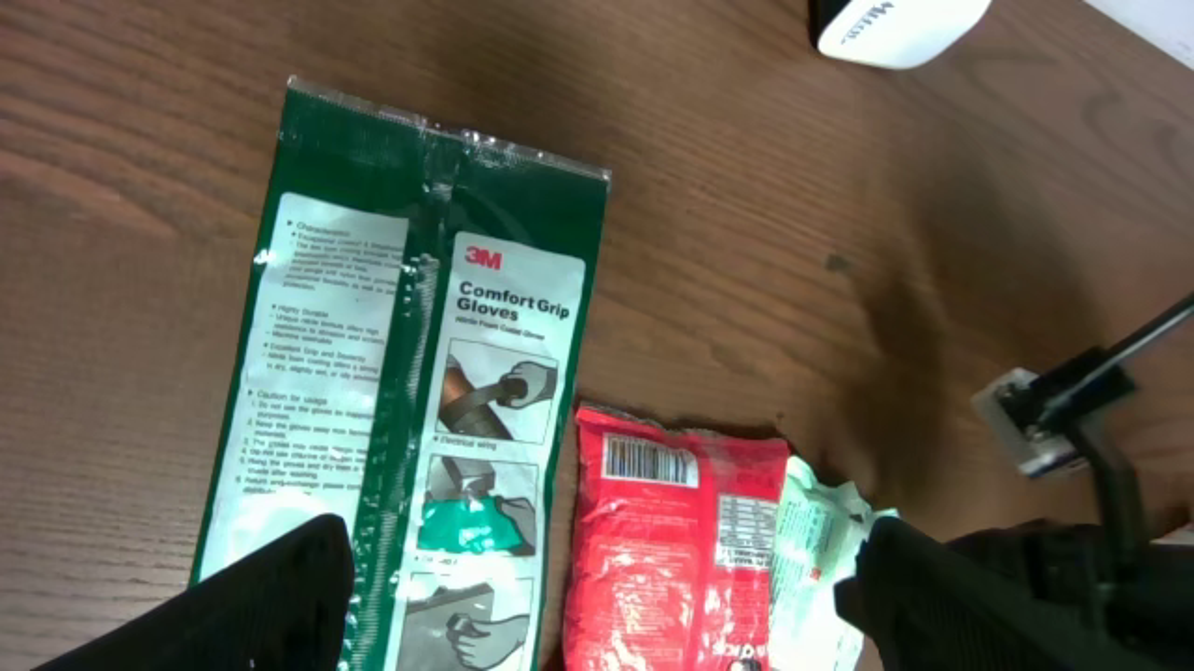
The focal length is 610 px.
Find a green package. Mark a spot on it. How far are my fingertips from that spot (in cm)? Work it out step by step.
Where the fingertips would meet: at (595, 551), depth ≈ 9.5 cm
Green package: at (430, 241), depth ≈ 25.3 cm
Forward = object depth - fingertip depth = 25.3 - 9.5 = 15.8 cm
Right of the fingertips ≈ -7.1 cm
Down from the fingertips ≈ -7.4 cm
Distance = √(forward² + right² + down²) = √(15.8² + (-7.1)² + (-7.4)²) = 18.8 cm
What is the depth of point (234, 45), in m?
0.25
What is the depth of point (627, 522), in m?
0.26
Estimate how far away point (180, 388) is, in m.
0.23
